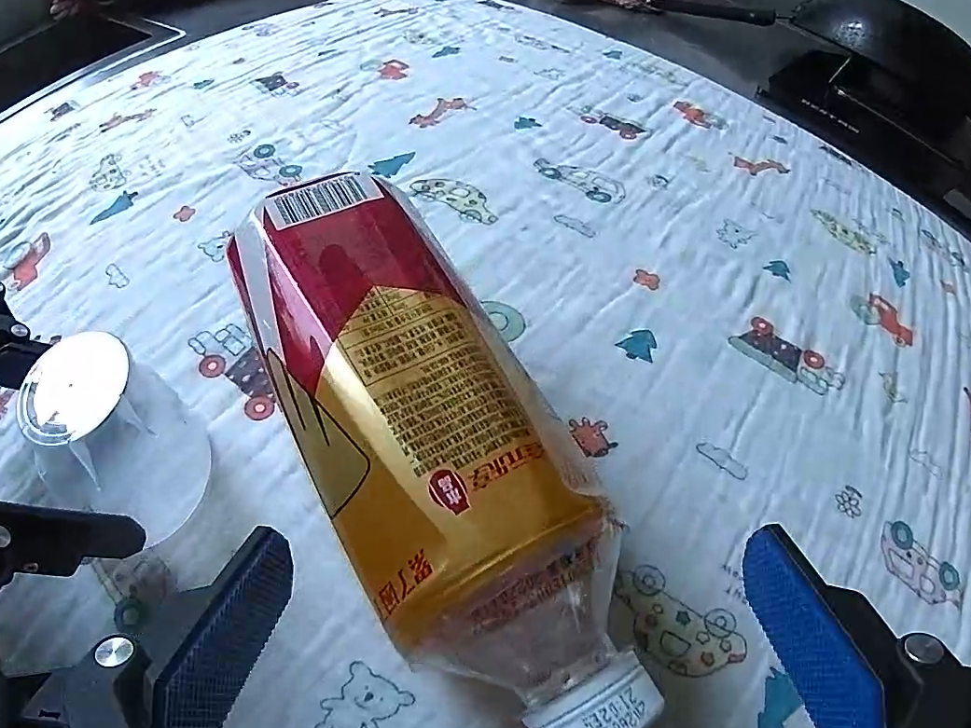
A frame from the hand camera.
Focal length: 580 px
Input: Looking at the picture, what's the actual width of the bottle at [422, 437]?
1: 0.099 meters
2: 0.286 meters
3: 0.169 meters
4: 0.058 meters
Output: 4
Input: what is distance between the wok at [882, 42] and the bottle at [422, 437]
1: 0.728 meters
2: 1.128 meters
Output: 1
Input: How far away does the wok at [882, 42] sit from the point where this was shot?
1: 0.500 meters
2: 0.145 meters
3: 0.929 meters
4: 0.269 meters
Output: 1
